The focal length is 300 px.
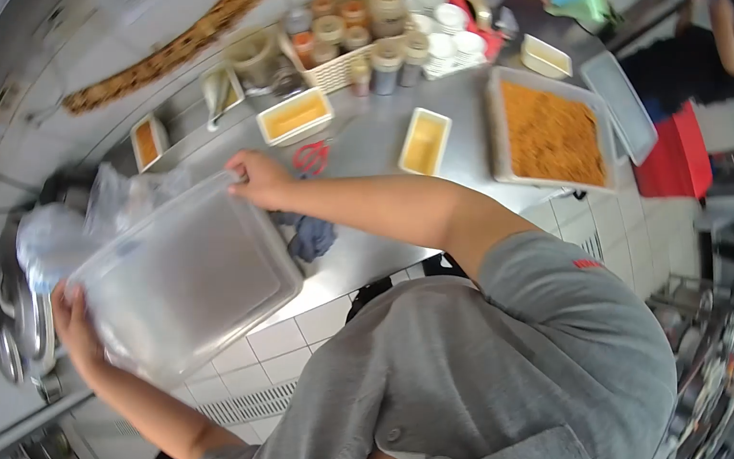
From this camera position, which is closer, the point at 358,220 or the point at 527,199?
the point at 358,220

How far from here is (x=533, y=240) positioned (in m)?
0.221

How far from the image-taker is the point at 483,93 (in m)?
0.614

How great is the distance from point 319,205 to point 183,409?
1.250ft

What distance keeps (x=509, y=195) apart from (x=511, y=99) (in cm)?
23.5

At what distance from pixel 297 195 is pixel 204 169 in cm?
48.1

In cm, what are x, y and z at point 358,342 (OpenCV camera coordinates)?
(-0.8, 11.8, 29.6)

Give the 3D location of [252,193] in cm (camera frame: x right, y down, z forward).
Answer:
(-16.1, -5.2, 39.2)

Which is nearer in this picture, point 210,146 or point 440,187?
point 440,187

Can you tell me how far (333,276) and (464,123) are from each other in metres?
0.486

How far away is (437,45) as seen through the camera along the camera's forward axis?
0.540 m

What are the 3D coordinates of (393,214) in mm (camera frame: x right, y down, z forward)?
(30, -18, 333)

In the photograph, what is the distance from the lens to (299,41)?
48.4cm

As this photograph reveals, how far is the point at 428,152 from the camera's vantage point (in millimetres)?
626

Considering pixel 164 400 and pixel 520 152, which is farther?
pixel 520 152

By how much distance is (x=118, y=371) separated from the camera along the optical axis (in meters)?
0.281

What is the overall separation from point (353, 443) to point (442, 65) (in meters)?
0.688

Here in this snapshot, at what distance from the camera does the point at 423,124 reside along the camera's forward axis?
0.611m

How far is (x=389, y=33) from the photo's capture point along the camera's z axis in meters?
0.508

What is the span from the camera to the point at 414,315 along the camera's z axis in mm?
257

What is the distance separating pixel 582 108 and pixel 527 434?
0.799 meters
